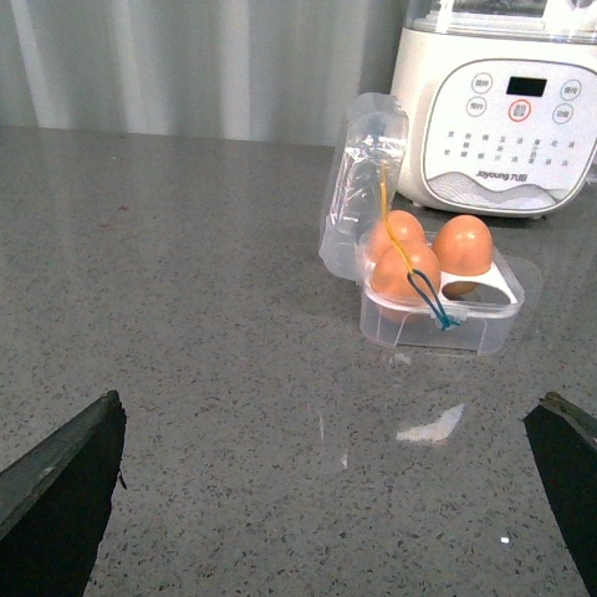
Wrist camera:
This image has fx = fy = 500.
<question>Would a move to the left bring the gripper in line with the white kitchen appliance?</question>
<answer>Nope</answer>
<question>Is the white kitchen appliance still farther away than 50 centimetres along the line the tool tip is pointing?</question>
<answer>Nope</answer>
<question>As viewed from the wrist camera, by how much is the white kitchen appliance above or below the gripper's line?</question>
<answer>Should be 2.0 centimetres up.</answer>
